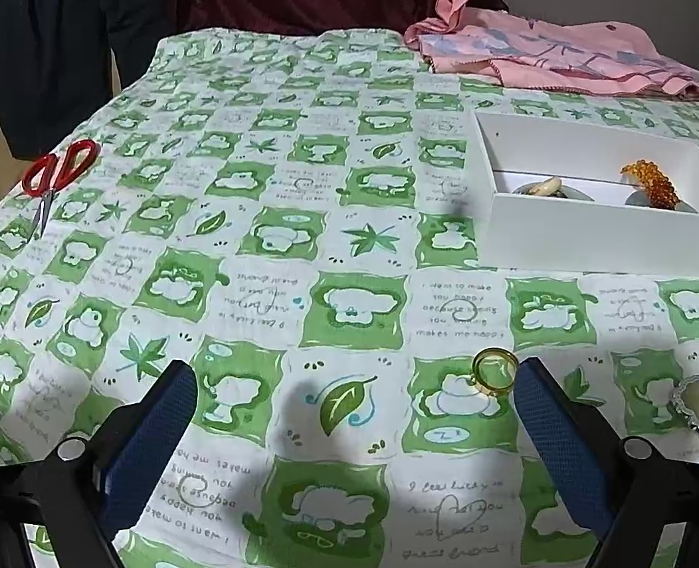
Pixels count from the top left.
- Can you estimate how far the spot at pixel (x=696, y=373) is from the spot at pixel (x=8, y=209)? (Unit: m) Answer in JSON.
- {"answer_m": 0.513}
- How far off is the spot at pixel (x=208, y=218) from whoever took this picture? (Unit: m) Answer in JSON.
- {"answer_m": 0.242}
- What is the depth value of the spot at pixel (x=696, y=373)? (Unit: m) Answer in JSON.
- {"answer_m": 0.145}
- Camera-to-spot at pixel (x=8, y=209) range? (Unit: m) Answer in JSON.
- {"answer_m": 0.273}
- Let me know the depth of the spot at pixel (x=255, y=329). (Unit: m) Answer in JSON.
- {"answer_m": 0.184}
